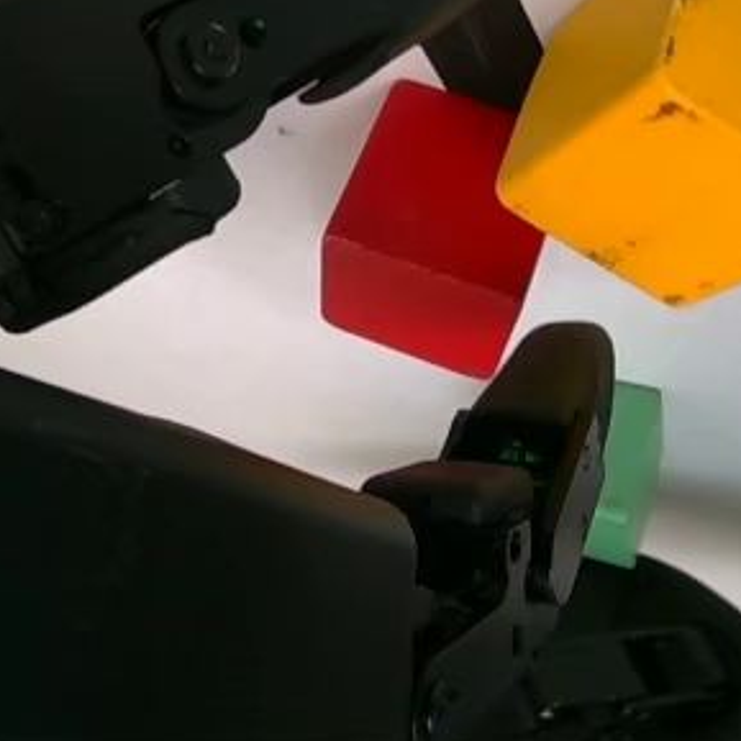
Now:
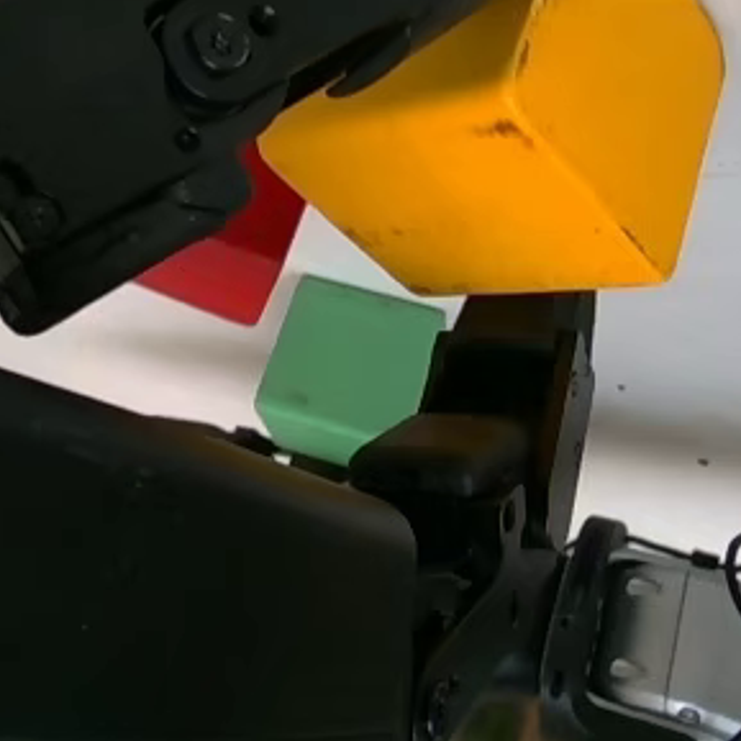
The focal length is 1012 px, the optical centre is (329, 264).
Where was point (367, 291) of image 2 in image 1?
hidden
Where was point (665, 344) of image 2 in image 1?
out of view
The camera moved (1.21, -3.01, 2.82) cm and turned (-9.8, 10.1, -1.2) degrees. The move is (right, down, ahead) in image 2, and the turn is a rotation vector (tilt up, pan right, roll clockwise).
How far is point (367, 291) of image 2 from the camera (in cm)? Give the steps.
In image 1: hidden, so can't triangulate
Depth ≈ 32.4 cm
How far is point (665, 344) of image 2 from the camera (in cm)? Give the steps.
In image 1: out of view, so can't triangulate
Depth ≈ 28.4 cm
